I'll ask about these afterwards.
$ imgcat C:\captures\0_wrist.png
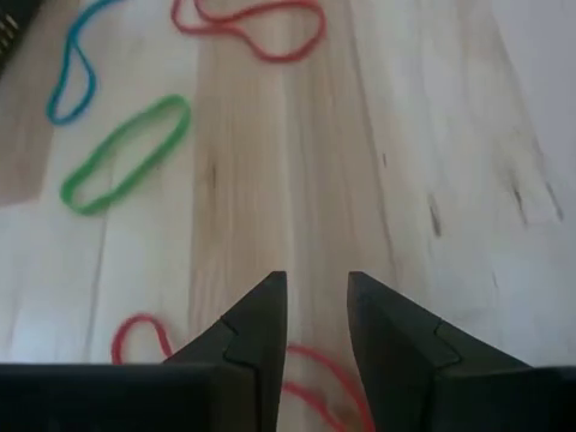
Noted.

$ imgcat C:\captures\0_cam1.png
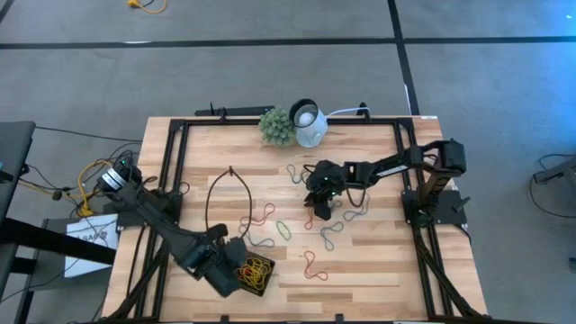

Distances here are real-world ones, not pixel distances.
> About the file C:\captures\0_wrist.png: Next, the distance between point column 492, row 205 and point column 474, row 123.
~3.3 centimeters
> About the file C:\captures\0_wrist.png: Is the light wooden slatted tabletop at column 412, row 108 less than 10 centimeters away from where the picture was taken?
No
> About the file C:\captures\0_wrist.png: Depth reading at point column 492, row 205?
Its depth is about 12.9 centimeters.
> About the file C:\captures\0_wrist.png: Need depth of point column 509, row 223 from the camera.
About 12.6 centimeters from the camera.
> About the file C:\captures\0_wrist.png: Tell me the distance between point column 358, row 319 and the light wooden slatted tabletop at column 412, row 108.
They're about 9.2 centimeters apart.
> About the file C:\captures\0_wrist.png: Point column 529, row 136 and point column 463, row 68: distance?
Just about 3.7 centimeters.
